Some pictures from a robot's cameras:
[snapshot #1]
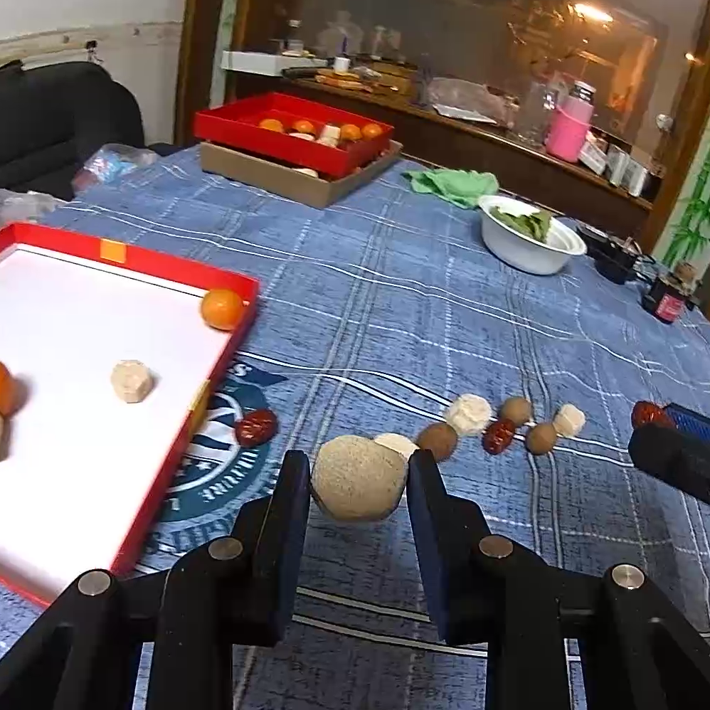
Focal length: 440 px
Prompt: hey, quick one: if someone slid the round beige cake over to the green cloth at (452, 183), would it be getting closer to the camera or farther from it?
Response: Farther

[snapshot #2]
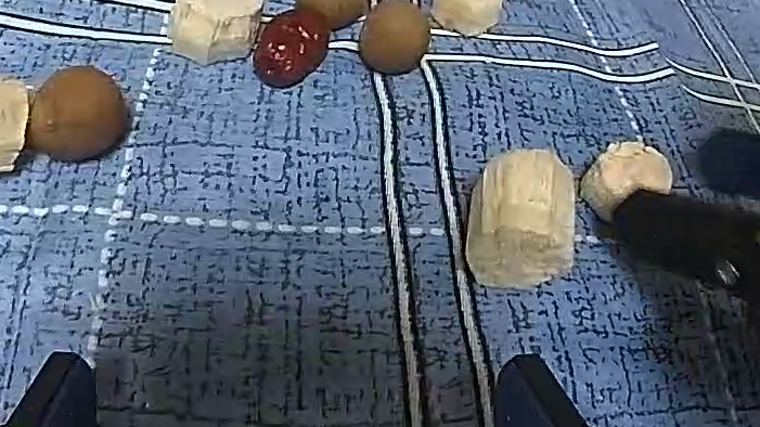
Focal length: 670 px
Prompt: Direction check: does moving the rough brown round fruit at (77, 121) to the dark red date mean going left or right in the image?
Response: Right

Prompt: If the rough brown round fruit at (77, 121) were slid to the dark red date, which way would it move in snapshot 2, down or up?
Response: Up

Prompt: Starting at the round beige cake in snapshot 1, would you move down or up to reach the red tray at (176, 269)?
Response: Up

